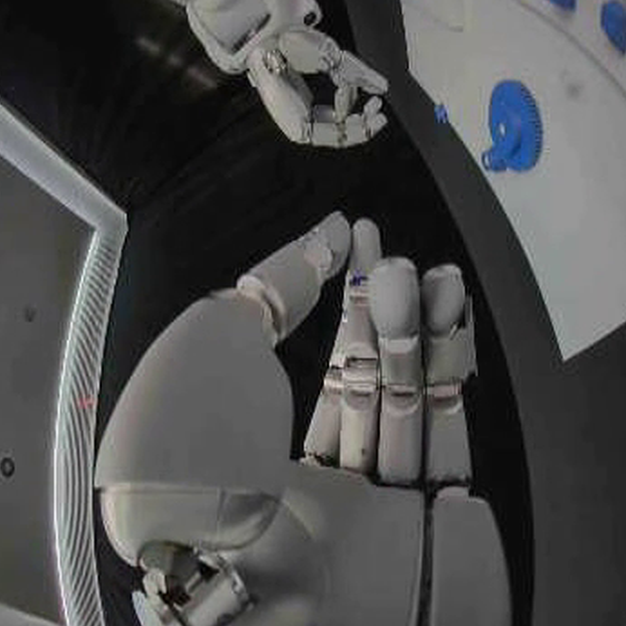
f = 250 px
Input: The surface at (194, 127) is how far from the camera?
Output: 1263 mm from the camera.
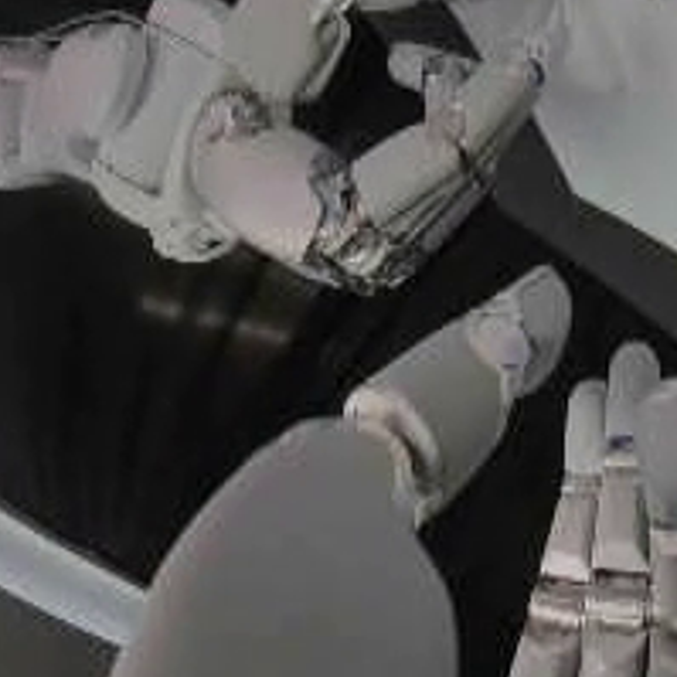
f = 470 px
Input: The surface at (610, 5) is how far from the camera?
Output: 175 mm from the camera.
